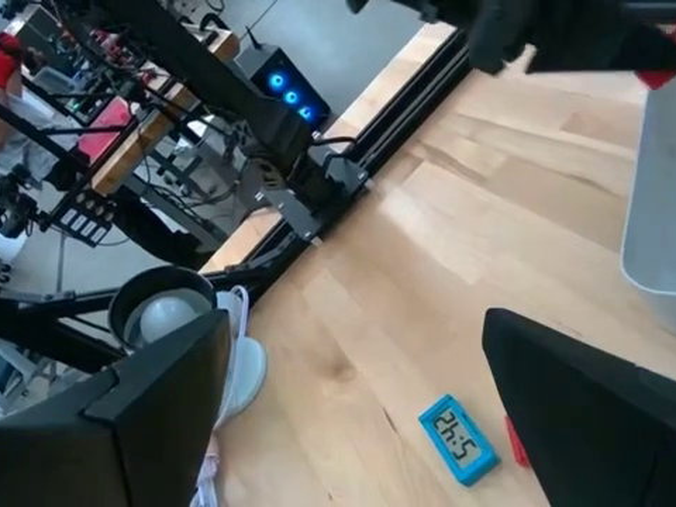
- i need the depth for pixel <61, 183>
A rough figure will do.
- approx. 73 in
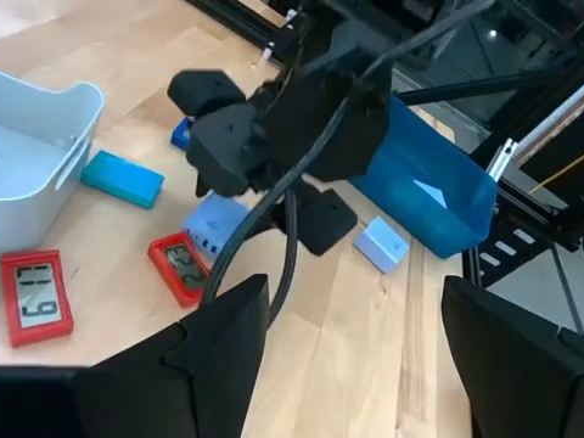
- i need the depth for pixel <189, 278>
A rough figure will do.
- approx. 13 in
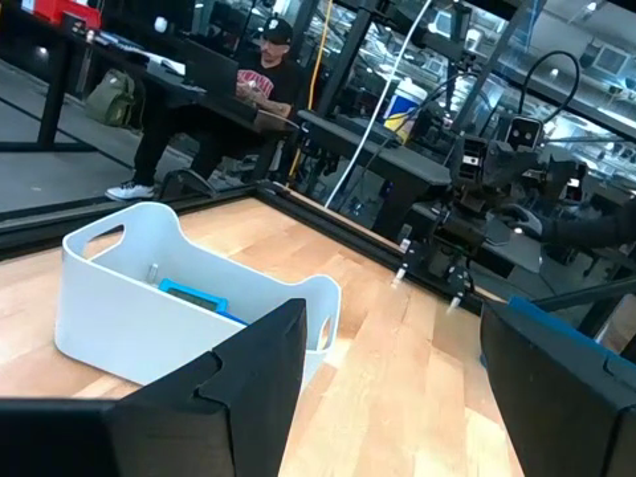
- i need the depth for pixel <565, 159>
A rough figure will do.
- approx. 22 in
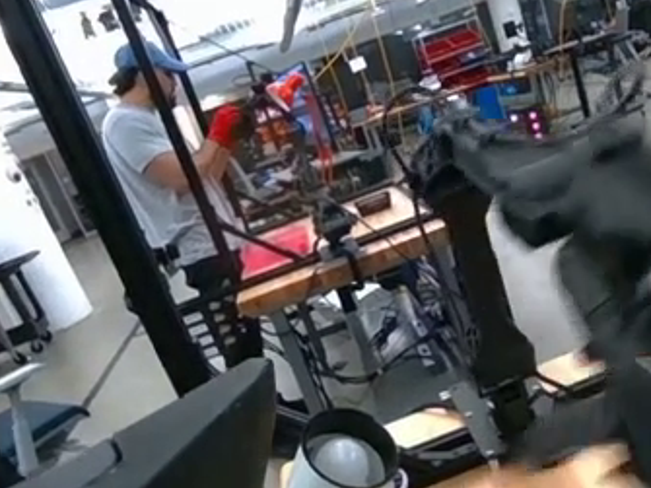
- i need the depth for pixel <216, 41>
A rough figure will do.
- approx. 208 in
